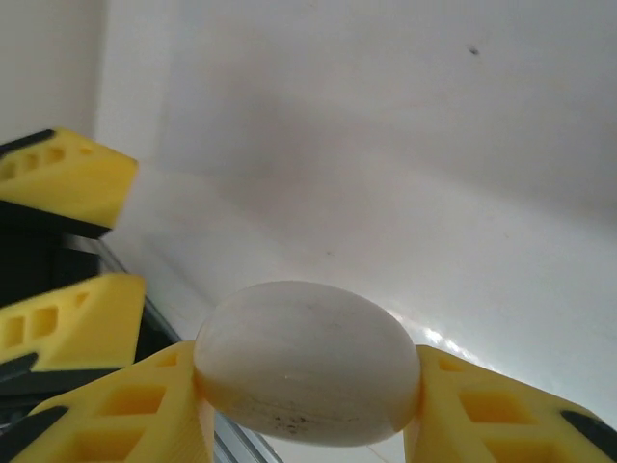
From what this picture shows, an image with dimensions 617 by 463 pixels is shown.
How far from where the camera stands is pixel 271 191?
0.269 m

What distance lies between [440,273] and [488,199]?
4.2 cm

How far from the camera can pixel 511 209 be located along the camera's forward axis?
16.2cm

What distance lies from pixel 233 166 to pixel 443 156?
170mm

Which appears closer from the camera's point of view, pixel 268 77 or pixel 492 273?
pixel 492 273

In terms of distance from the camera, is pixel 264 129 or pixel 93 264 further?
pixel 264 129

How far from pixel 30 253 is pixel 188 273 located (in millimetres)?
175

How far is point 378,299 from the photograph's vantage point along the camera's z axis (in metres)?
0.210

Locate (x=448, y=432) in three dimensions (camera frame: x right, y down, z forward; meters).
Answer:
(0.024, 0.034, 0.062)

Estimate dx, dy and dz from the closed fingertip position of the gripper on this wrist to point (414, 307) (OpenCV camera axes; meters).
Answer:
(0.054, 0.006, 0.101)

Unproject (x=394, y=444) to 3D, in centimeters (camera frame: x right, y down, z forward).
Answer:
(4.9, 11.7, 20.4)

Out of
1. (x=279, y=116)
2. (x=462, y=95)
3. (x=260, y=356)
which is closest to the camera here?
(x=260, y=356)

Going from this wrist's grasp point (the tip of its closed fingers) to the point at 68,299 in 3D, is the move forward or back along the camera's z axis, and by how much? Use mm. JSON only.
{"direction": "forward", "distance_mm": 33}

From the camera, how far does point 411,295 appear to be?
0.196m

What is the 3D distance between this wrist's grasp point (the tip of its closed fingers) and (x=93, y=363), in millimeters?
83

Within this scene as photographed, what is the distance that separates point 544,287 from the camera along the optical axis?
0.154m

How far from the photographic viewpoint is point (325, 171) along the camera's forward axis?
23.3 centimetres

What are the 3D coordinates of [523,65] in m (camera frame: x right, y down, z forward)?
(0.091, -0.069, 0.156)

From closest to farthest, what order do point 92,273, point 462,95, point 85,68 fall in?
point 462,95, point 92,273, point 85,68

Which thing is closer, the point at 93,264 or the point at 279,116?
the point at 93,264

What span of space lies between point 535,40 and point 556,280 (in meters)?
0.098

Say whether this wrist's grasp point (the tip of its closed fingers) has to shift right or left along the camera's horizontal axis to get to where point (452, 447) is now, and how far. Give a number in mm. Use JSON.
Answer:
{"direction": "right", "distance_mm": 23}

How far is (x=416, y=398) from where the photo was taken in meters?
0.074

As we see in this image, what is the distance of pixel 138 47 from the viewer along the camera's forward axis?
415 mm

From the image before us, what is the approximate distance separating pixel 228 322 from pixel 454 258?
13.8 centimetres

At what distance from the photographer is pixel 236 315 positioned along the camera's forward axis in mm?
71

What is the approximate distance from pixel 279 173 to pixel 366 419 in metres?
0.210
